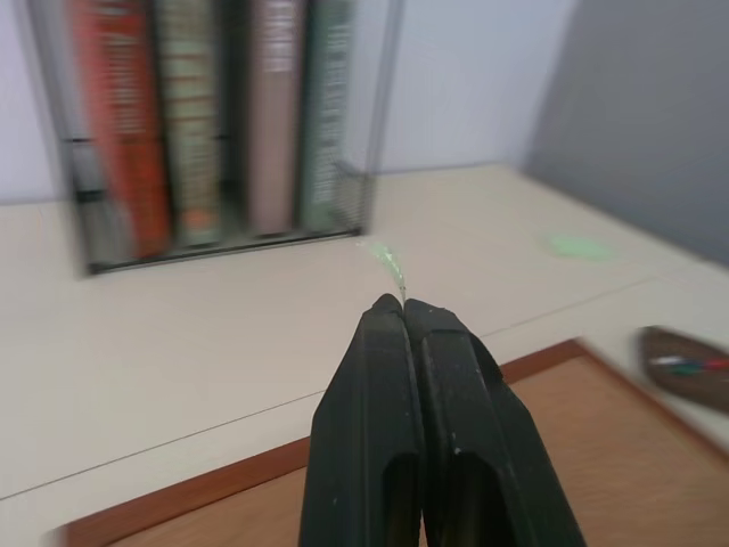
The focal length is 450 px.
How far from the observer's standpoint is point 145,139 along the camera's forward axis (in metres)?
0.40

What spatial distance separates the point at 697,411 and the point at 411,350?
394 mm

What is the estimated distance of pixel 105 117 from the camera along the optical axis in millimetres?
388

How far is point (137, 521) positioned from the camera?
8.87 inches

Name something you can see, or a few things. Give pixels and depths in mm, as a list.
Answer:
- small dark tray (690, 366): 386 mm

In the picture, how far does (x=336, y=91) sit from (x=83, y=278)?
12.02 inches

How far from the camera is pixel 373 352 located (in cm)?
7.0

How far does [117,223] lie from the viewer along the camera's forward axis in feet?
1.47

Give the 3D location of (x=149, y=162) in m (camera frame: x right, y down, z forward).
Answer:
(-0.202, -0.107, 0.414)

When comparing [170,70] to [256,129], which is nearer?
[170,70]

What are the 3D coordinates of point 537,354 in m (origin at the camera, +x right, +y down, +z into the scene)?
(0.143, 0.065, 0.374)

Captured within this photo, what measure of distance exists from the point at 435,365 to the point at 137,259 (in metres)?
0.44

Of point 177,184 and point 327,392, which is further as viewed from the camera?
point 177,184

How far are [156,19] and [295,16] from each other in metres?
0.12

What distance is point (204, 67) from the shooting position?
0.40 metres

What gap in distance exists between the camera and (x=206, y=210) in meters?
0.47

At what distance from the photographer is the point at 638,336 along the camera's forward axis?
43.5 centimetres

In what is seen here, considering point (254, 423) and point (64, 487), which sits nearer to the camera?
point (64, 487)
